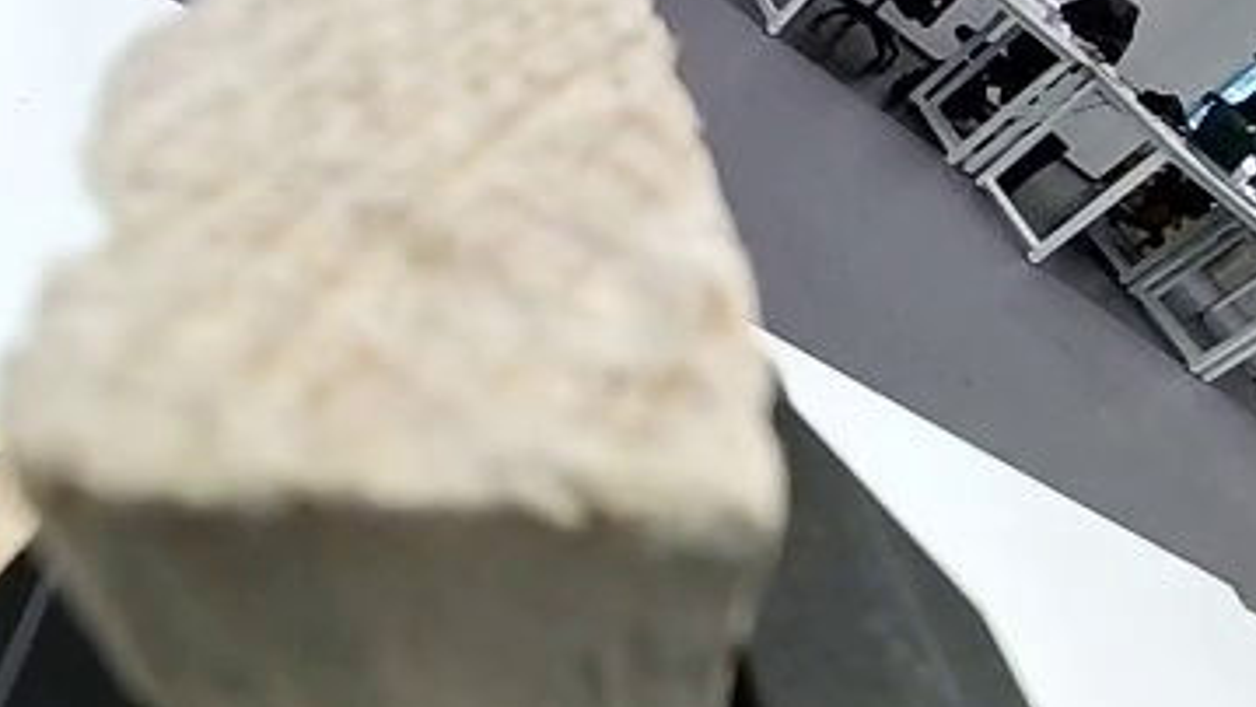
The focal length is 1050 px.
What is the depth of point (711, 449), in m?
0.046
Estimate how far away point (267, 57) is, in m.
0.059
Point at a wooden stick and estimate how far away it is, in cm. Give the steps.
Pixel: (386, 425)
Edge pixels: (15, 354), (757, 595)
Apparent size = √((757 − 15)² + (595 − 354)²) = 780 px
Physical size ≈ 3.4 cm
Depth = focal length × physical size / apparent size = 1050 × 3.4 / 780 = 4.6 cm
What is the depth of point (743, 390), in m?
0.049
